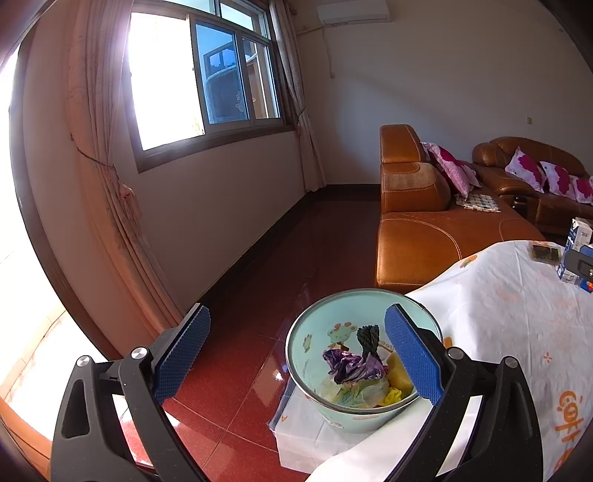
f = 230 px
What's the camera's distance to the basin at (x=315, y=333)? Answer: 37 centimeters
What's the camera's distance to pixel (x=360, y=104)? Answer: 219 centimeters
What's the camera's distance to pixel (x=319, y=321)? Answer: 37 centimeters
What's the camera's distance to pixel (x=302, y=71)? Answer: 215 centimeters
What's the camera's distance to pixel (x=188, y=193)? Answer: 109 centimeters
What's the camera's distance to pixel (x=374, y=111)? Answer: 219 centimeters
